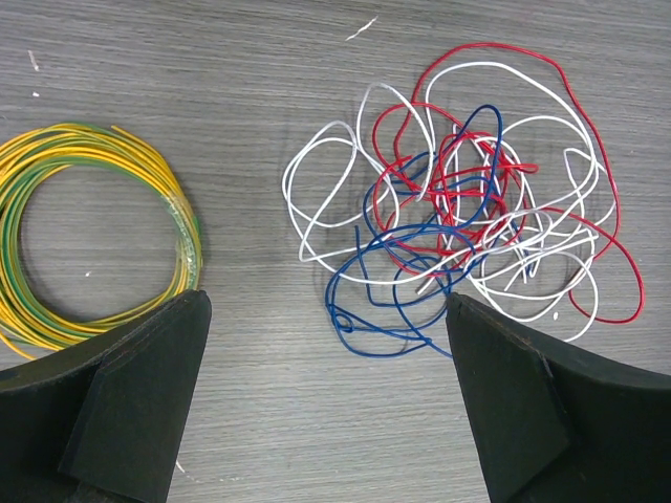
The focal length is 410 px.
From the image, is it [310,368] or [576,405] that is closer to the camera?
[576,405]

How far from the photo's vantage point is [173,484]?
256mm

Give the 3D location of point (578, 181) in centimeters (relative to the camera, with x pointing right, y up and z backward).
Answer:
(17.4, 5.2, -29.3)

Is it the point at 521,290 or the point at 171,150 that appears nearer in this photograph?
the point at 171,150

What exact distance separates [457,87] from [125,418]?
0.860ft

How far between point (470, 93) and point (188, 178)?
0.617ft

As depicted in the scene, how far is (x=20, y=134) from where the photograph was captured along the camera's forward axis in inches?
8.72

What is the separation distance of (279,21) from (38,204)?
0.173 meters

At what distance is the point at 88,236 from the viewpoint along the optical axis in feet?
0.765

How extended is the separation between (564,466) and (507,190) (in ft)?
0.775

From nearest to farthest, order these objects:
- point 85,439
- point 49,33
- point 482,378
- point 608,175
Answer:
point 85,439 → point 482,378 → point 49,33 → point 608,175

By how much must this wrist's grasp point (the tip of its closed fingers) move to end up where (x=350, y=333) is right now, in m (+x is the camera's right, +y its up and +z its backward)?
(0.013, -0.034, -0.121)

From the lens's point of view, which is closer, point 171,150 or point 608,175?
point 171,150

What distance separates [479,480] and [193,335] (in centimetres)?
26.6

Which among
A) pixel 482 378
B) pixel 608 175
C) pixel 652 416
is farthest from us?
pixel 608 175

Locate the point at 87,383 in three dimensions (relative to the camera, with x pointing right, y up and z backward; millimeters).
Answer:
(-46, -24, -75)

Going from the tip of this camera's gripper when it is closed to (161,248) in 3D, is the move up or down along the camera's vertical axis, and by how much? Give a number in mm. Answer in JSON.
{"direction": "up", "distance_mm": 21}

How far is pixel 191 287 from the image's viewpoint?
23.7 cm

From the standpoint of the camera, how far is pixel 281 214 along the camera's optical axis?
0.833 ft

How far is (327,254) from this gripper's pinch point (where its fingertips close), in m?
0.101

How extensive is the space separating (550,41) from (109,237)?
31.1 cm

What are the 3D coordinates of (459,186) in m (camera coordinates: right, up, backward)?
(0.082, 0.045, -0.275)

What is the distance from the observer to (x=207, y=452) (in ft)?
0.848

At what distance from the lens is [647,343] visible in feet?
1.043

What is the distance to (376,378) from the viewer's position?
277 millimetres

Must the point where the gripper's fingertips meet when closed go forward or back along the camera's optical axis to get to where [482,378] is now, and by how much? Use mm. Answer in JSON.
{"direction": "back", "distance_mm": 34}

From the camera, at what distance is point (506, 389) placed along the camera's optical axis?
99 millimetres
